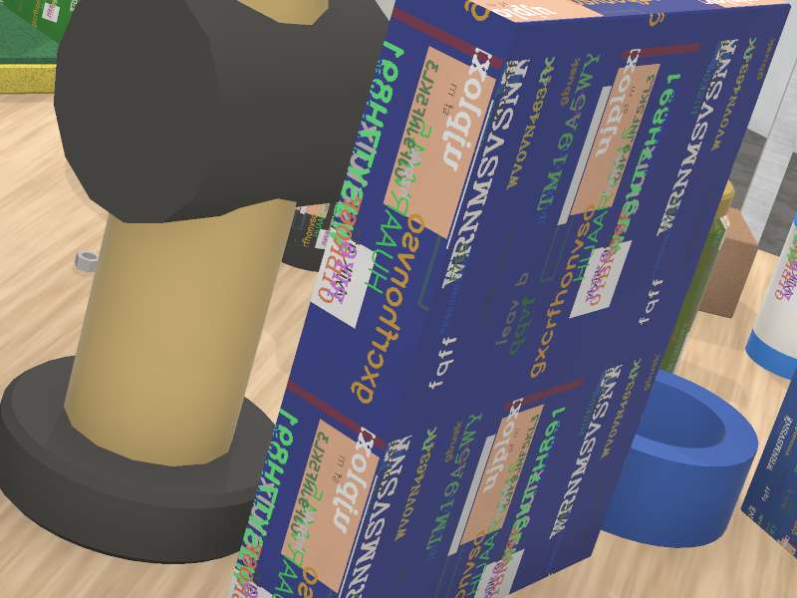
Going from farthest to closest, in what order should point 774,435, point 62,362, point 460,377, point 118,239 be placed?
point 774,435, point 62,362, point 118,239, point 460,377

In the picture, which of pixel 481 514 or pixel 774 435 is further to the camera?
pixel 774 435

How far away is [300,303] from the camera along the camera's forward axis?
1133 millimetres

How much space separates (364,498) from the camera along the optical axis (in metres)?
0.757

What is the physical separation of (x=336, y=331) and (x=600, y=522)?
243mm

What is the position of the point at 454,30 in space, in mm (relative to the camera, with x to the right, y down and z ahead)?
(20, -96, 697)

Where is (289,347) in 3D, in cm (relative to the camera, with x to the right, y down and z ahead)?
(-6.0, 2.6, 107.5)

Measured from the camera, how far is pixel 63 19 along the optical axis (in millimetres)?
1417

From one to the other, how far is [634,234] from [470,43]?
0.541 ft

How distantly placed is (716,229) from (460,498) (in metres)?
0.318

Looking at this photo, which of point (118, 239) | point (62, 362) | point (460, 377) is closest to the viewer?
point (460, 377)

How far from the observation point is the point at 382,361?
741 mm

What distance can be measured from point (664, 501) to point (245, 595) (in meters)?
0.257

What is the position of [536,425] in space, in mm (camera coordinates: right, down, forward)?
(59, 54, 838)

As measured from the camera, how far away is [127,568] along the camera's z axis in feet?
2.729

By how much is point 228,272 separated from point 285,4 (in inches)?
4.50

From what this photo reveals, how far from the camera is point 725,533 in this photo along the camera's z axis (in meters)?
1.015

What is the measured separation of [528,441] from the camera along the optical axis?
33.04 inches

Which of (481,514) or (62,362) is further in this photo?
(62,362)

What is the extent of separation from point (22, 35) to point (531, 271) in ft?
2.210

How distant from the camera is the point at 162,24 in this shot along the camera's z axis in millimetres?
763

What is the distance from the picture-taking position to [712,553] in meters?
0.991
